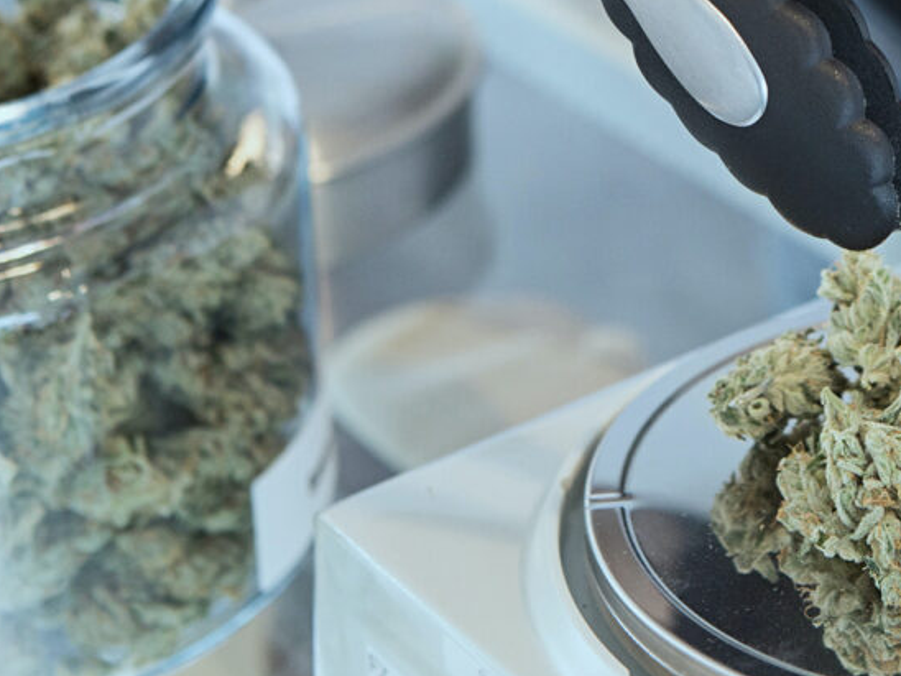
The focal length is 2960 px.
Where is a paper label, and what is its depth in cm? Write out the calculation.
Location: (295, 497)
Opposite edges: (262, 591), (324, 402)
Size in pixels = √((324 - 262)² + (591 - 402)²) = 199 px
Real size ≈ 3.8 cm
Depth = focal length × real size / size in pixels = 2960 × 3.8 / 199 = 56.5 cm
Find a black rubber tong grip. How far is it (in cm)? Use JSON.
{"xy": [804, 68], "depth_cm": 45.7}
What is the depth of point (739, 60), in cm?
46.2
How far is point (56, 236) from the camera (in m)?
0.54
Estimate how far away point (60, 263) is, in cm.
53.3
